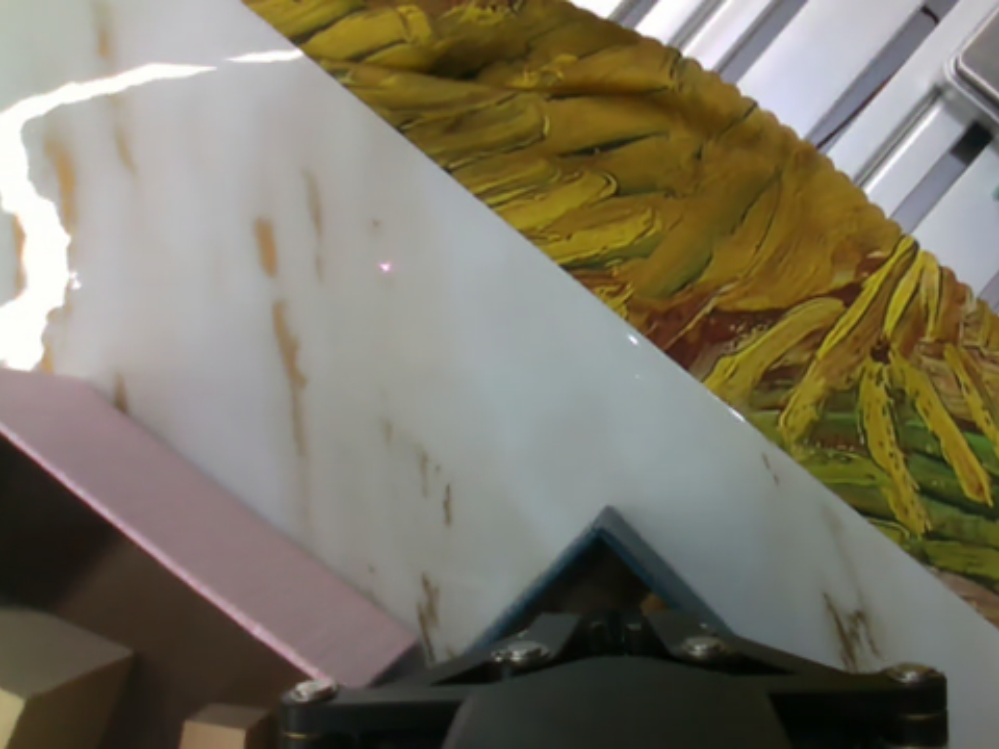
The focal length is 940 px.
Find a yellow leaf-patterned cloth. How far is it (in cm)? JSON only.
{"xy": [681, 204], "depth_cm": 31.7}
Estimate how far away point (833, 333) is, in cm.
31.7
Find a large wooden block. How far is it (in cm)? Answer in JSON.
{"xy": [44, 673], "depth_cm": 26.8}
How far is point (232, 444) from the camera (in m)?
0.31
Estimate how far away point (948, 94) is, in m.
0.32
